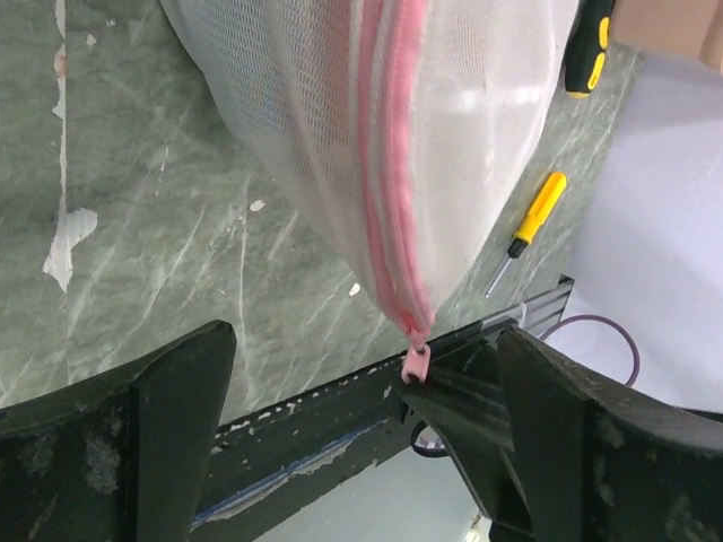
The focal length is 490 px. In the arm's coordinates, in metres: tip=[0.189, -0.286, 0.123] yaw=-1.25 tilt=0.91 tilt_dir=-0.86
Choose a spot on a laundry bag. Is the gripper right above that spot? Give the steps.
Laundry bag: pixel (383, 95)
Going straight down, the gripper lands at: (173, 221)
Offset right in the picture ≈ -0.001 m
Offset up in the picture ≈ 0.071 m
Picture right, in the arm's axes = (cos(yaw), sin(yaw)) = (cos(-1.25), sin(-1.25)) = (0.315, -0.949)
Picture up, in the arm's axes = (-sin(yaw), cos(yaw)) = (0.949, 0.315)
Move = offset right × picture right + offset up × picture up = -0.001 × (0.315, -0.949) + 0.071 × (0.949, 0.315) = (0.067, 0.023) m
Target = tip + move = (0.189, -0.286) + (0.067, 0.023) = (0.256, -0.263) m
Distance to move = √(0.067² + 0.023²) = 0.071 m
Lined up (within 0.02 m)? 0.071 ≥ 0.02, so no
